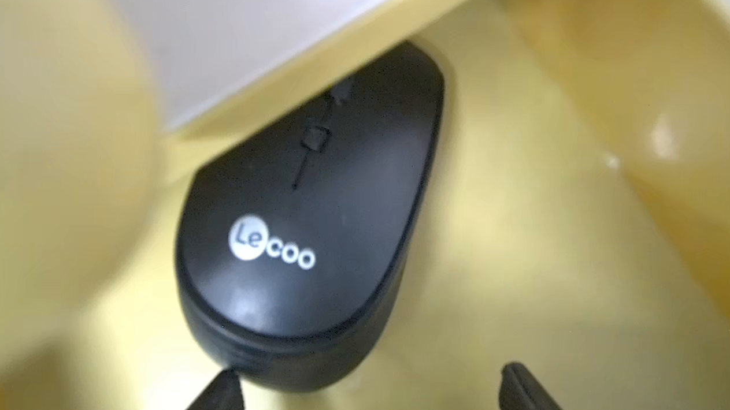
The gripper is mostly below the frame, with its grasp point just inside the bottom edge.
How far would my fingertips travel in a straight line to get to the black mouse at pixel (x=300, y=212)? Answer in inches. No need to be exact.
Around 2 in, I'd say.
